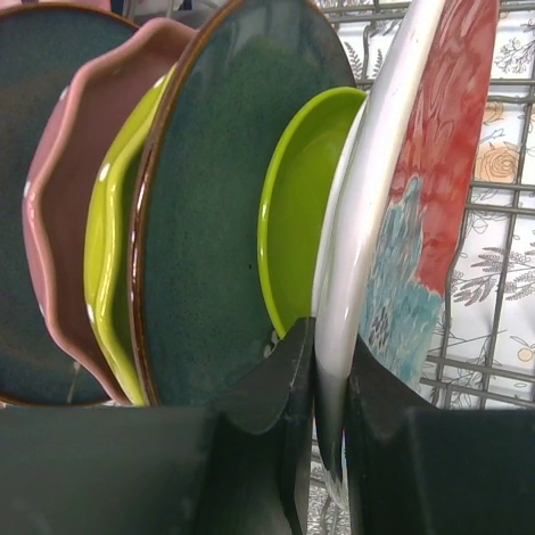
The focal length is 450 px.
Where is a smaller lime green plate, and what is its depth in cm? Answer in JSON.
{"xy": [305, 159], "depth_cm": 20.6}
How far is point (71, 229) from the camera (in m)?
0.16
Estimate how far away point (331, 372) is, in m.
0.11
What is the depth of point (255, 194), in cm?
18.0
